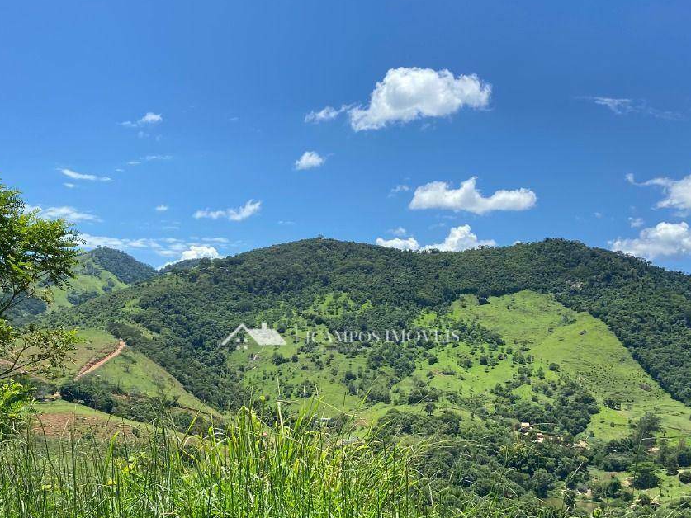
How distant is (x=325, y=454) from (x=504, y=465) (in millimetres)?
1427

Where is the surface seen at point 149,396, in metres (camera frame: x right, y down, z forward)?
(-1.53, 1.09, 4.30)

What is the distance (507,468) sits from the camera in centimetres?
428

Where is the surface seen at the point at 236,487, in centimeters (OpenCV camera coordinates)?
(-59, 124, 294)

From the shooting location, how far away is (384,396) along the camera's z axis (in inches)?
242

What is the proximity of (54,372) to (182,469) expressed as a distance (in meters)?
9.76

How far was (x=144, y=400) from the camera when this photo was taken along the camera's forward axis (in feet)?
14.1

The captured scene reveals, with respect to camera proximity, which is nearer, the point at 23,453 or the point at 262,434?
the point at 23,453

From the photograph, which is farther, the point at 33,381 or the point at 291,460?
the point at 33,381

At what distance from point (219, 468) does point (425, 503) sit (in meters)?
1.42

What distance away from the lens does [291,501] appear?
292 cm

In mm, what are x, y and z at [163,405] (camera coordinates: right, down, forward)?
(-1344, 1093, 4060)

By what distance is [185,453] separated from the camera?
12.2 ft

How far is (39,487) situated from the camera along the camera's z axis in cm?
305

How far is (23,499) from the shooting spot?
2851 mm

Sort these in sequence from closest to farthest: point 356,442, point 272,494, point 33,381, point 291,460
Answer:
1. point 272,494
2. point 291,460
3. point 356,442
4. point 33,381

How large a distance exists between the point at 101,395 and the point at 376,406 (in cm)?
285

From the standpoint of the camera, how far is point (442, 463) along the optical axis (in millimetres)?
4464

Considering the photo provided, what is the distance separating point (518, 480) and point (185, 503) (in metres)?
2.85

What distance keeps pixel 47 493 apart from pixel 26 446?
0.38 meters

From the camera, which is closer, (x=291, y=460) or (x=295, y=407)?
(x=291, y=460)

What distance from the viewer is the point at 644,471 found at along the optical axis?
959 centimetres

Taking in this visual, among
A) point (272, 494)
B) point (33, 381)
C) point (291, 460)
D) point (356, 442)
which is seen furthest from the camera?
point (33, 381)
